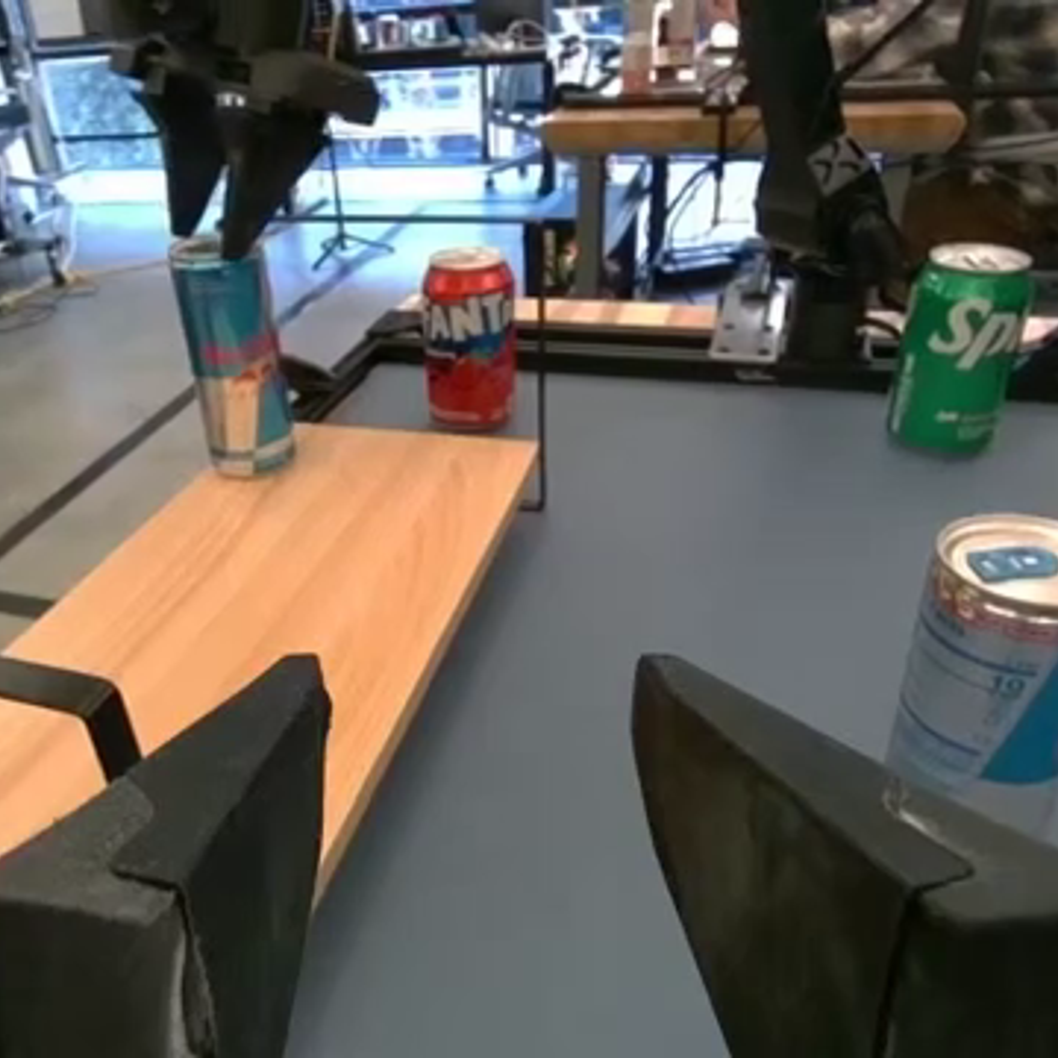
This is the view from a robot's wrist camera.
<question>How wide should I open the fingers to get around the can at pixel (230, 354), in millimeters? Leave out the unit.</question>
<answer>53</answer>
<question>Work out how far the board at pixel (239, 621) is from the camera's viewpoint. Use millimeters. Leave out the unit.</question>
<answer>461</answer>
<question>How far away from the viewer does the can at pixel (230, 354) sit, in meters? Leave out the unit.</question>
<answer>0.542</answer>
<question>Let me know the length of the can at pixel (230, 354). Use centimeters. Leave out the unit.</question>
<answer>14.5</answer>
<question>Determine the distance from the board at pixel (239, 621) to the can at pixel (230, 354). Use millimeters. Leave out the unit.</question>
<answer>167</answer>
